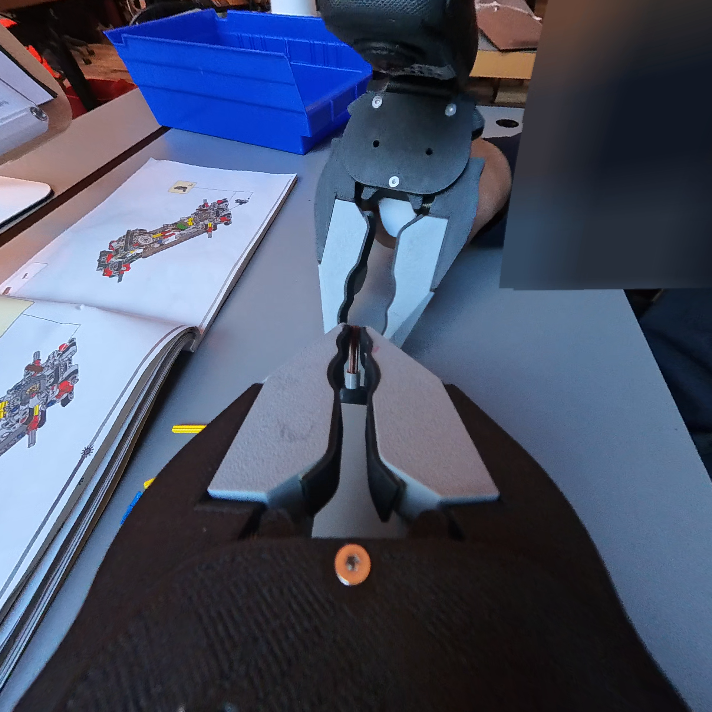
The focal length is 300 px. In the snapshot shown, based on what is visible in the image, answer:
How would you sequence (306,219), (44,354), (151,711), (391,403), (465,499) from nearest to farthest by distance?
(151,711) < (465,499) < (391,403) < (44,354) < (306,219)

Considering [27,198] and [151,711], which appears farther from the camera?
[27,198]

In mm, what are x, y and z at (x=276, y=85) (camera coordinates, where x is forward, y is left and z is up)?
(348, 92, 315)

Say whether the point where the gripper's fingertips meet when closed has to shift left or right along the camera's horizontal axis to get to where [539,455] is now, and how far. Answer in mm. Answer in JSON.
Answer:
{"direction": "right", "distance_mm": 109}

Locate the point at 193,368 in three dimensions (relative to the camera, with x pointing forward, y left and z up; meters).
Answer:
(0.212, 0.116, -0.009)

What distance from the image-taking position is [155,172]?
0.370 m

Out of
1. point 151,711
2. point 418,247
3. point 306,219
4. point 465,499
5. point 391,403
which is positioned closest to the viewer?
point 151,711

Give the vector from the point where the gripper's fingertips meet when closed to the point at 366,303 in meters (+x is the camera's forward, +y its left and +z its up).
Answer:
(0.097, -0.009, 0.028)

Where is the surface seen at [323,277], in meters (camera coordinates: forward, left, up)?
(0.194, 0.021, 0.051)

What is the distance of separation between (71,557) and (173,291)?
185 mm

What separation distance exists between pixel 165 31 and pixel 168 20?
1.6 centimetres

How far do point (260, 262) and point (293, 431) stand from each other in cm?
24.0

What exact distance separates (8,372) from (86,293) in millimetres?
84

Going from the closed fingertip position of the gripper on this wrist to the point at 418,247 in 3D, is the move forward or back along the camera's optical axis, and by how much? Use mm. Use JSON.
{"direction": "forward", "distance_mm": 22}

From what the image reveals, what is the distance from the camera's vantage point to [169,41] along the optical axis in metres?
0.358

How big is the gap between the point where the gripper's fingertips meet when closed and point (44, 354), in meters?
0.213

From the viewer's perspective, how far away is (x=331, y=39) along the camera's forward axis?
0.455 meters

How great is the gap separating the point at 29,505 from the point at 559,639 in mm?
218

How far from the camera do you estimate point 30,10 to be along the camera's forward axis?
1.247 meters

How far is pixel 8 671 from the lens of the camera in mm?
124

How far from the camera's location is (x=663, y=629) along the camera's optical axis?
13.3 centimetres

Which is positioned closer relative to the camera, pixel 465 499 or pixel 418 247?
pixel 465 499

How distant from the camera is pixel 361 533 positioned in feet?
0.507

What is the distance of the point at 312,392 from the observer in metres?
0.092

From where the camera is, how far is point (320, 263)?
19.4cm

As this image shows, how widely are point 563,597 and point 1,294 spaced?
1.167 ft
